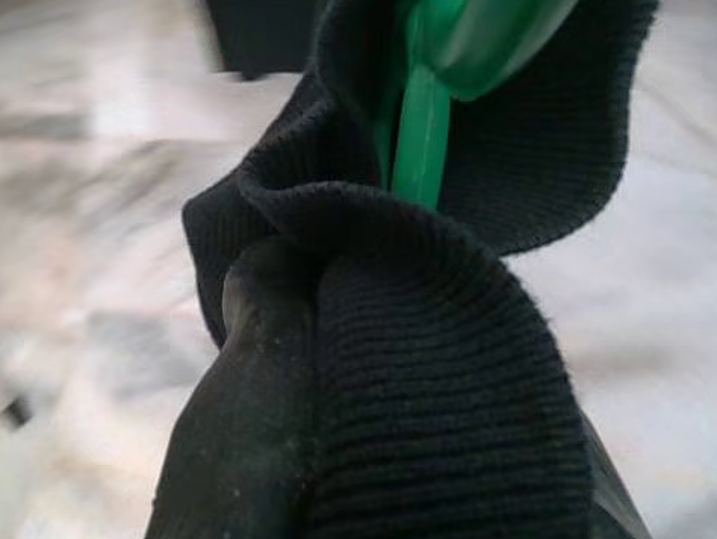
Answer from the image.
Using depth, how far is the surface at (598, 376) from the surface at (126, 311)?
=> 60.0 centimetres.
Using depth, how far is the surface at (539, 206) from the surface at (270, 259)?
=> 3.6 centimetres.
Using depth, how far is the surface at (165, 259) from the surface at (436, 270)?
=> 80.1 centimetres.
